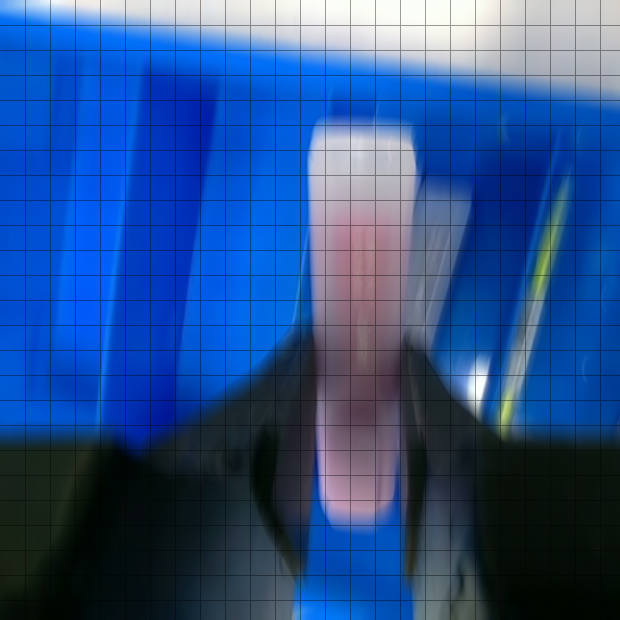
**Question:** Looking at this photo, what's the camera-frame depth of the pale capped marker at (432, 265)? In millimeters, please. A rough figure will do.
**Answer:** 239

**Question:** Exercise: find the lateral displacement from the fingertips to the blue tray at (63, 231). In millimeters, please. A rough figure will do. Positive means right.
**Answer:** -171

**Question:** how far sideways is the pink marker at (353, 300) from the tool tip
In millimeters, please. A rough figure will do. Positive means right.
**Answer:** -1

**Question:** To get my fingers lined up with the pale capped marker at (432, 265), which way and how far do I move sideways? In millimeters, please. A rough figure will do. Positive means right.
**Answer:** 27

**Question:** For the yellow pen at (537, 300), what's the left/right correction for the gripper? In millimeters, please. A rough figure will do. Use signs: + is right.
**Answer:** 72

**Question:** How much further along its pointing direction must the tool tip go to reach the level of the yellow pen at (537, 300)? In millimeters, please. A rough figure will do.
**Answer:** 66

